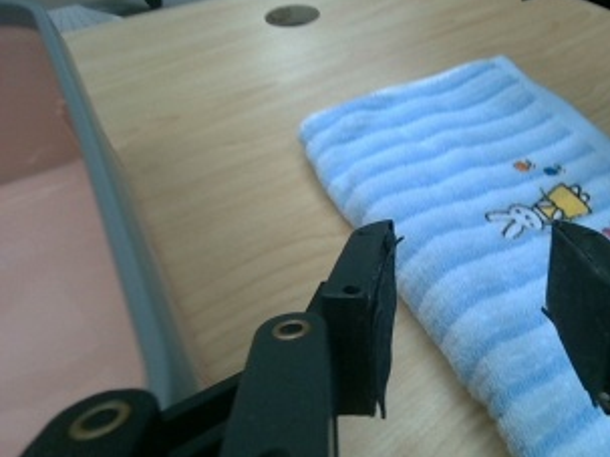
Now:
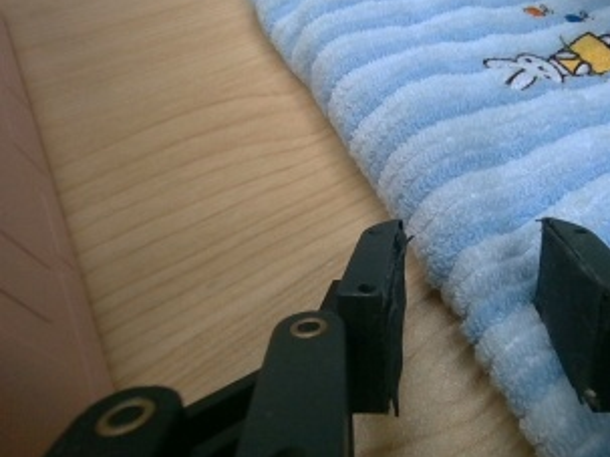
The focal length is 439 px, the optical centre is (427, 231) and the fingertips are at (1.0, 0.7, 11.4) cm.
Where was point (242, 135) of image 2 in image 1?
[310, 270]
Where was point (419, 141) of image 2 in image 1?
[446, 282]
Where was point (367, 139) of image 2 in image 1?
[408, 278]
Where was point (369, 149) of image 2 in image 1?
[410, 286]
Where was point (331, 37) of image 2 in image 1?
[376, 198]
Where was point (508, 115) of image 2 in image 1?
[505, 258]
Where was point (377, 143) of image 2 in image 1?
[416, 282]
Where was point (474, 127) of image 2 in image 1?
[482, 268]
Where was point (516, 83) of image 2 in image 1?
[509, 233]
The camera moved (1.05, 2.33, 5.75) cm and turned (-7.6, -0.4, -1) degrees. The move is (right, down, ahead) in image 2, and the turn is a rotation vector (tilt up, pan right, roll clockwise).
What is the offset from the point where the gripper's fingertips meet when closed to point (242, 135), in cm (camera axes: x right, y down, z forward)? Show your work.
Same point in image 1: (310, 270)
Lens distortion: small
Without the rotation = (310, 270) rotated by (7.6, 0.4, 1) degrees = (313, 210)
Shift in y = 210 − 135 = 75 px
Pixels from centre = 210 − 231 = -21 px
Depth = (focal length × move down − pixels from centre × move ahead) ÷ shift = (439 × 2.33 − (-21) × 5.75) ÷ 75 = (1022.87 − (-120.75)) ÷ 75 = 1143.62 ÷ 75 = 15.2 cm
Right of the camera = (x − centre x) × depth ÷ focal length = (242 − 427) × 15.2 ÷ 439 = -6.4 cm
Down from the camera = (y − centre y) × depth ÷ focal length = (135 − 231) × 15.2 ÷ 439 = -3.3 cm
Offset = (right, down, depth) − fingertips = (-6.4, -3.3, 15.2) − (1.0, 0.7, 11.4) = (-7.4, -4.0, 3.8) cm
Would closing now pinch that exact spot? no
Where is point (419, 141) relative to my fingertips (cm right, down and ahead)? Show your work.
Same point in image 1: (446, 282)
Lens distortion: small
Without the rotation = (446, 282) rotated by (7.6, 0.4, 1) degrees = (449, 224)
Shift in y = 224 − 141 = 83 px
Pixels from centre = 224 − 231 = -7 px
Depth = (focal length × move down − pixels from centre × move ahead) ÷ shift = (439 × 2.33 − (-7) × 5.75) ÷ 83 = (1022.87 − (-40.25)) ÷ 83 = 1063.12 ÷ 83 = 12.8 cm
Right of the camera = (x − centre x) × depth ÷ focal length = (419 − 427) × 12.8 ÷ 439 = -0.2 cm
Down from the camera = (y − centre y) × depth ÷ focal length = (141 − 231) × 12.8 ÷ 439 = -2.6 cm
Offset = (right, down, depth) − fingertips = (-0.2, -2.6, 12.8) − (1.0, 0.7, 11.4) = (-1.2, -3.3, 1.4) cm
Would closing now pinch that exact spot? no
